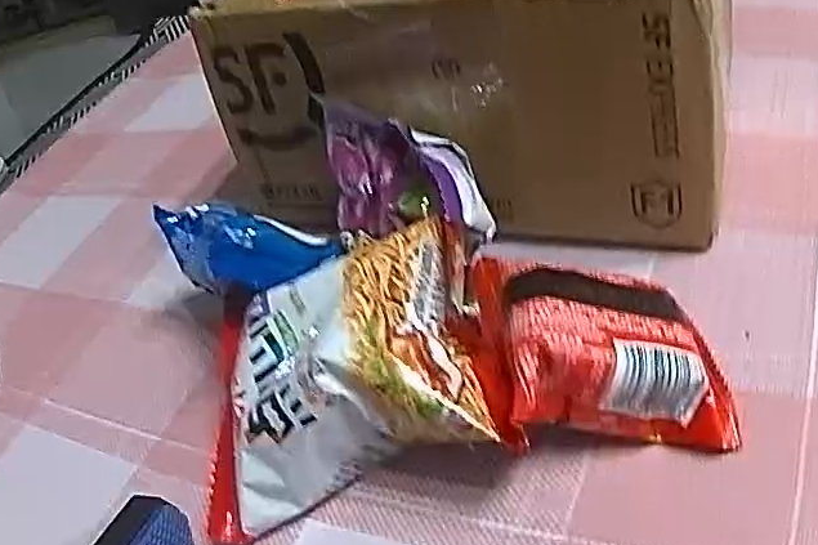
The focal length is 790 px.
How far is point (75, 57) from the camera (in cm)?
244.1
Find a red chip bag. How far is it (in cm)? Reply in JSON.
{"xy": [598, 353], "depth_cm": 22.3}
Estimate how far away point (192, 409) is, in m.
0.286
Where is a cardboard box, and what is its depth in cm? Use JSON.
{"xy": [555, 27], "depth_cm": 25.9}
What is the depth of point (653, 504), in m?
0.227
